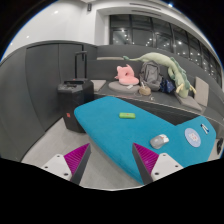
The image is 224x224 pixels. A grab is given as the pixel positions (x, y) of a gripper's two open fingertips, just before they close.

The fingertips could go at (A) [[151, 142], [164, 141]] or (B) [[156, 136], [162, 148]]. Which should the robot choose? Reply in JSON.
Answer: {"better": "B", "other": "too_narrow"}

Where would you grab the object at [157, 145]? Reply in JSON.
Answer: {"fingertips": [[153, 137], [163, 147]]}

